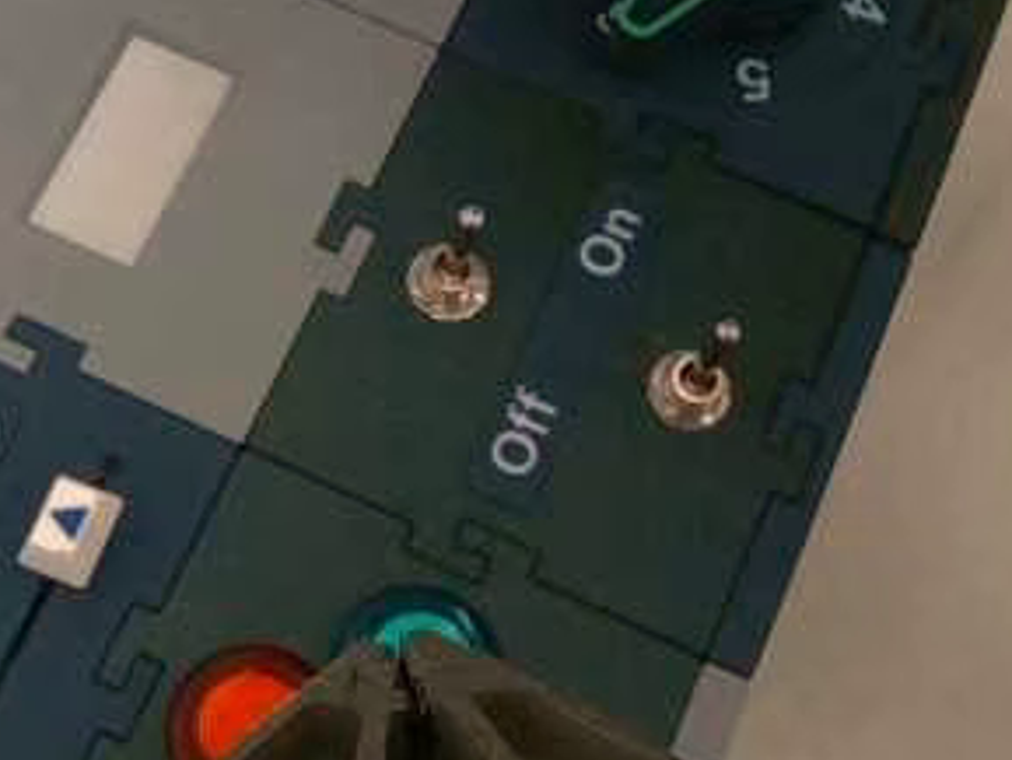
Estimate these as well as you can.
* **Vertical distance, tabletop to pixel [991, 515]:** 0.0cm
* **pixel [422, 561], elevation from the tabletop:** 8.8cm
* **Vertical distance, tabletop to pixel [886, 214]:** 8.7cm
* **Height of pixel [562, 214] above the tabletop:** 8.7cm
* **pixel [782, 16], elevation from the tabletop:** 9.4cm
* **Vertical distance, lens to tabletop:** 38.0cm
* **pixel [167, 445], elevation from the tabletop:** 8.8cm
